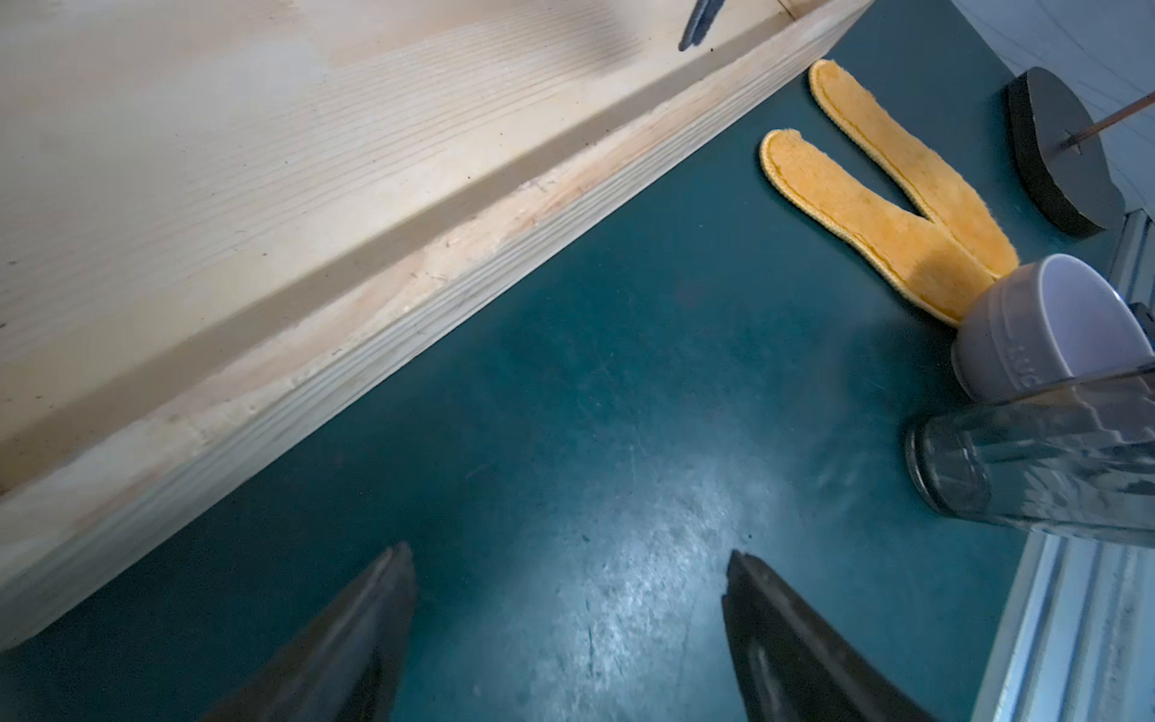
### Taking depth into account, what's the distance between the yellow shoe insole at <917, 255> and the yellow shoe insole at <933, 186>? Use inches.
Best guess: 3.3 inches.

